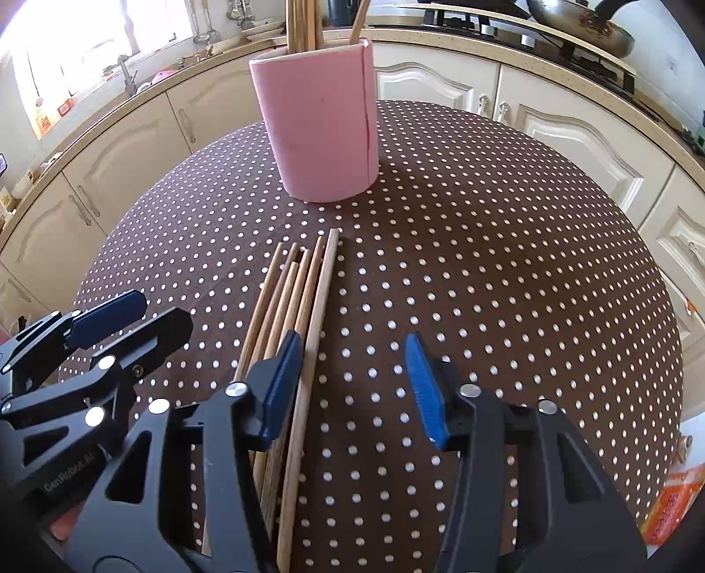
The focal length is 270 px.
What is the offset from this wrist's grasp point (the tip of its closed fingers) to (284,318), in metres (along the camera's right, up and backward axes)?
(-0.039, 0.011, -0.012)

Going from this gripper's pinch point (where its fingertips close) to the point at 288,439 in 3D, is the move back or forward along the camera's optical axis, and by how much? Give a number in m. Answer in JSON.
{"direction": "back", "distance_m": 0.026}

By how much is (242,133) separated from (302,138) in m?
0.21

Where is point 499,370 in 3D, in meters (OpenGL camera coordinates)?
(0.073, -0.050, -0.116)

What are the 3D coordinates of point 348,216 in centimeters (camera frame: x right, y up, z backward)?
(-0.5, 3.8, -18.6)

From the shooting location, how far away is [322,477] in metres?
0.10

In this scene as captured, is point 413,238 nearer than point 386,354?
No

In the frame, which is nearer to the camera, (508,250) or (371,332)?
(371,332)

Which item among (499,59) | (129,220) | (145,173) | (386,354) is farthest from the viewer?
(145,173)

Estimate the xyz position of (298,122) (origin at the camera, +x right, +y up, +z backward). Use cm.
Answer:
(-3.4, 9.1, -14.6)

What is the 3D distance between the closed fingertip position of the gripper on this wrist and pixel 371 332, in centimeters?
1.1

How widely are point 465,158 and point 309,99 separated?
15.7cm

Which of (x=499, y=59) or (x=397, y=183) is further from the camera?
(x=499, y=59)

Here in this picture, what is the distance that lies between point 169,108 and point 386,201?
89.0 cm

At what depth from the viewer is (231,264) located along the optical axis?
0.17 metres

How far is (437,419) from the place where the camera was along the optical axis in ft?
0.22

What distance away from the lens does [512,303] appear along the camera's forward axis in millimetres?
136

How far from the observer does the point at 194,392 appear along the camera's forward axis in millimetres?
120

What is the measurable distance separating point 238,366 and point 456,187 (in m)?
0.20

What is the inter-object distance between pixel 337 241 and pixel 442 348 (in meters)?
0.09

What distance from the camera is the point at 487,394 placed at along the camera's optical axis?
0.227ft

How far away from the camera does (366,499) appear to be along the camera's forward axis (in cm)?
8.8

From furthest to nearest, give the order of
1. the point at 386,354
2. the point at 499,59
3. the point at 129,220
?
the point at 499,59 → the point at 129,220 → the point at 386,354

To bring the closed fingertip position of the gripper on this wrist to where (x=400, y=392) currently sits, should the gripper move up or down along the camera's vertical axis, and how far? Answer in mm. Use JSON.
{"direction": "down", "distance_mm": 20}

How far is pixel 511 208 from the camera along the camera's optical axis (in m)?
0.18

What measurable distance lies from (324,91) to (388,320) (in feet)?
0.43

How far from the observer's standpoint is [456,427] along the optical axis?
62 mm
